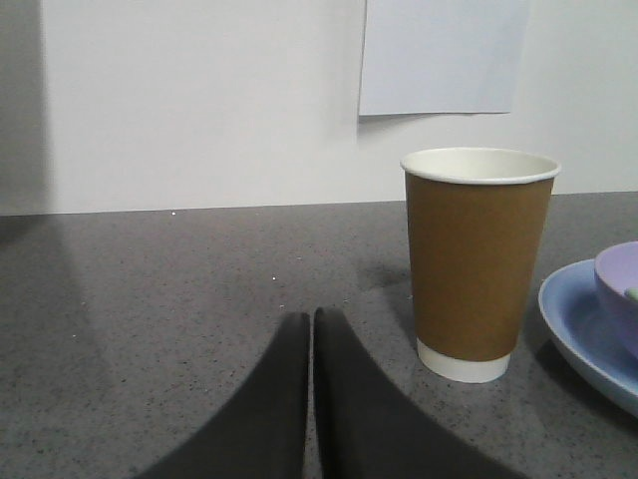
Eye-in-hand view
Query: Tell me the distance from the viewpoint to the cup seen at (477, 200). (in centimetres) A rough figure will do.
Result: 26
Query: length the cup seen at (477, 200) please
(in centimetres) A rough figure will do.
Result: 14
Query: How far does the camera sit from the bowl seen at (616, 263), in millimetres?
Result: 318
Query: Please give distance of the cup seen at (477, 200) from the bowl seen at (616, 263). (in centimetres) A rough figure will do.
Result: 13
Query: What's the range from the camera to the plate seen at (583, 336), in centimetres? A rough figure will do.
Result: 32
